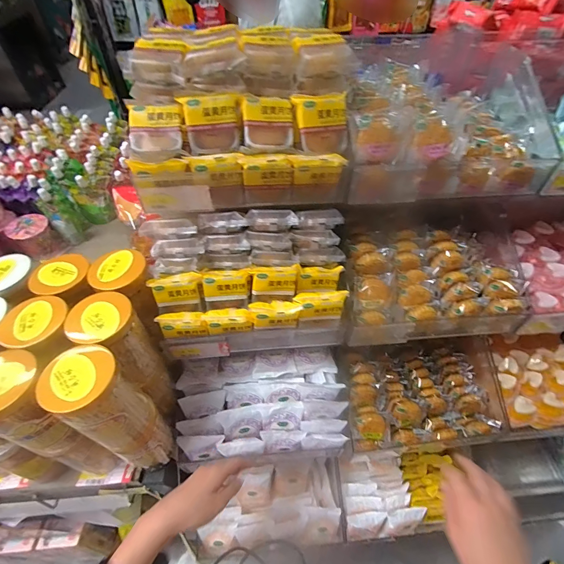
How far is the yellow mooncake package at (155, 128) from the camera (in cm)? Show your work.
Opposite edges: (155, 105), (155, 160)
Actual span ≈ 7.0 cm
Span in the image = 160 − 105 = 55 px
Focal length ≈ 320 px
Depth = focal length × actual span ÷ span in the image = 320 × 7.0 ÷ 55 = 40.7 cm
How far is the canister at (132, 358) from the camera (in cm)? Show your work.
Opposite edges: (67, 314), (175, 402)
Actual span ≈ 22.4 cm
Span in the image = √((175 − 67)² + (402 − 314)²) = 139 px
Depth = focal length × actual span ÷ span in the image = 320 × 22.4 ÷ 139 = 51.6 cm
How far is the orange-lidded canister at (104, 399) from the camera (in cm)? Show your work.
Opposite edges: (47, 365), (172, 455)
Actual span ≈ 22.2 cm
Span in the image = √((172 − 47)² + (455 − 365)²) = 154 px
Depth = focal length × actual span ÷ span in the image = 320 × 22.2 ÷ 154 = 46.1 cm
